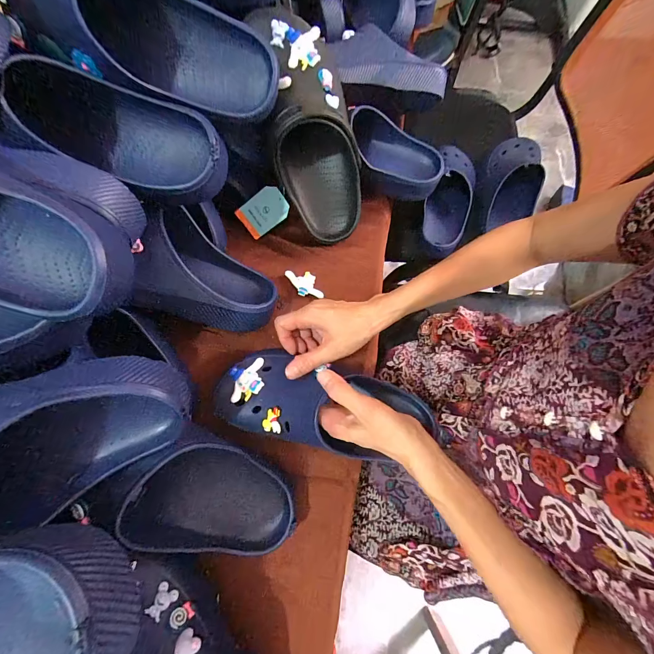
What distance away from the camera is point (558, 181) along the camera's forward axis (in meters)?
1.34

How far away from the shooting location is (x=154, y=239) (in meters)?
0.35

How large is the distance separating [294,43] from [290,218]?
20.4 cm

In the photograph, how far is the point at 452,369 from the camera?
0.45m

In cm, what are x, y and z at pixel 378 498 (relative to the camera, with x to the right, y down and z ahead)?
(7.5, 25.4, 48.0)

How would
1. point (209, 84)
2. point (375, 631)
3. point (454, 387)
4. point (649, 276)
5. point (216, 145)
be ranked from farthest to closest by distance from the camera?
point (375, 631), point (454, 387), point (209, 84), point (216, 145), point (649, 276)

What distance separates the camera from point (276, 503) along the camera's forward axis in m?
0.36

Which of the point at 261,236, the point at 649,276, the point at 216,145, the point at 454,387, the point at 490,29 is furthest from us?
the point at 490,29

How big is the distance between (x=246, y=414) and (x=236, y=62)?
37.9 cm

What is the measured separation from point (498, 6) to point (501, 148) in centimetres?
128.8

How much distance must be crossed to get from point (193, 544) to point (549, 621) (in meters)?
0.33

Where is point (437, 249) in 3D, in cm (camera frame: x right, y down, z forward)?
(22.5, -15.9, 66.7)

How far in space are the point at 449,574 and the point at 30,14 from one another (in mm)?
760

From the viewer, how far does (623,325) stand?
24.0cm

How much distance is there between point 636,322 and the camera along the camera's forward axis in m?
0.23

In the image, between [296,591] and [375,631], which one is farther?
[375,631]

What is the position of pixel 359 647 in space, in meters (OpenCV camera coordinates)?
(0.083, 0.845, 0.854)

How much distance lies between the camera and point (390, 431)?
296 millimetres

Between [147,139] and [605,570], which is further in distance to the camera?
[147,139]

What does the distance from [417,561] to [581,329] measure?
37.9 cm

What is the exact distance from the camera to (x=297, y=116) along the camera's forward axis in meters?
0.36

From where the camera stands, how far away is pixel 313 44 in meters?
0.38
